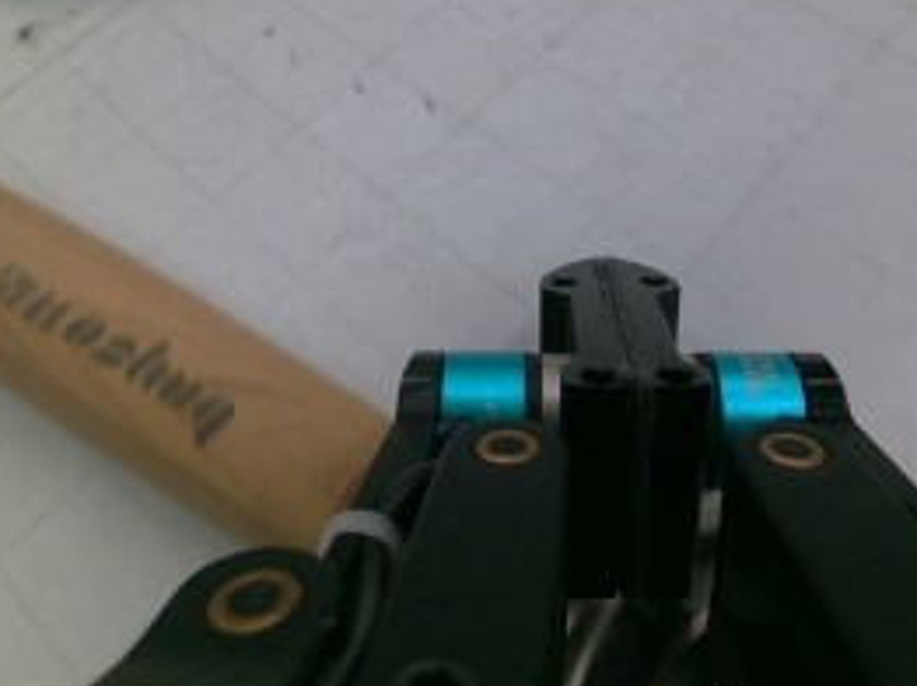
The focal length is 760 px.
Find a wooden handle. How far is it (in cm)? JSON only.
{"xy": [225, 421], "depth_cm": 9.8}
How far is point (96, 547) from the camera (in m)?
0.11
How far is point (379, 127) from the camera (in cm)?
13.9
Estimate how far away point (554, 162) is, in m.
0.13
